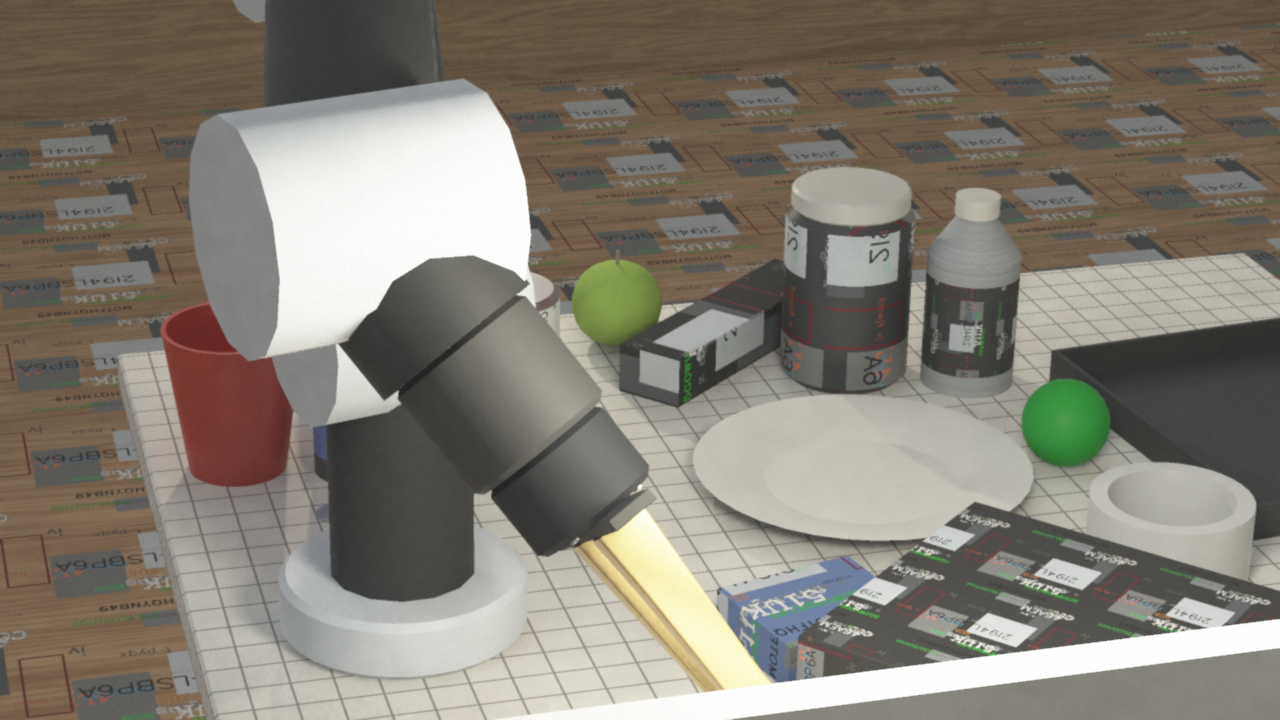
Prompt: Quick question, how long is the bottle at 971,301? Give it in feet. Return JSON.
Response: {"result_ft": 0.5}

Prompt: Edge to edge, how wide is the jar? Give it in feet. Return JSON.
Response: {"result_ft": 0.3}

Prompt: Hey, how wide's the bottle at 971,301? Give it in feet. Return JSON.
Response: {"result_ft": 0.2}

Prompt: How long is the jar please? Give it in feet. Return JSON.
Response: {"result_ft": 0.5}

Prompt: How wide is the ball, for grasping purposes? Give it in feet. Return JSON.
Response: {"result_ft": 0.2}

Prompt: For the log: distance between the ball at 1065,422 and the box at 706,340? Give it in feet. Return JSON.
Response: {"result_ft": 0.9}

